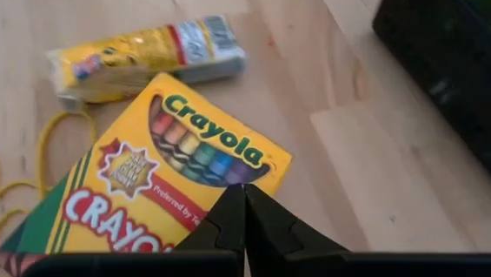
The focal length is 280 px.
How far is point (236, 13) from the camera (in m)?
0.178
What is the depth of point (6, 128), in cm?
14.2
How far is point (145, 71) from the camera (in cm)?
13.3
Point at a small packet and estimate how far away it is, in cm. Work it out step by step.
Pixel: (104, 69)
Edge pixels: (54, 83), (235, 41)
Apparent size = √((235 − 54)² + (83 − 41)²) = 186 px
Real size ≈ 9.1 cm
Distance from the camera = focal length × real size ÷ apparent size = 280 × 9.1 ÷ 186 = 13.7 cm
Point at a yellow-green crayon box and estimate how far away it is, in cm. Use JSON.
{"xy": [139, 191], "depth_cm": 10.5}
